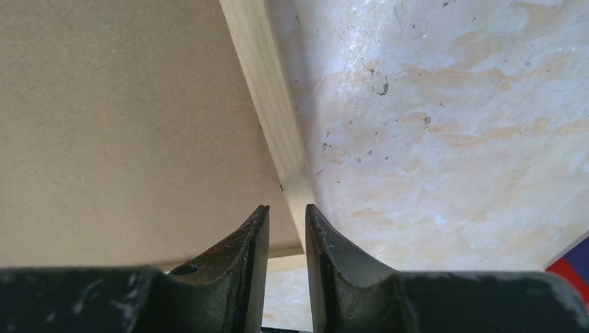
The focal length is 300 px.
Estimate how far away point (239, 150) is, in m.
0.156
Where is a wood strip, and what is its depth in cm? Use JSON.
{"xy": [246, 13], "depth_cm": 11.3}
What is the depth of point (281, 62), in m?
0.127
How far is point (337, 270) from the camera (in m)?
0.071
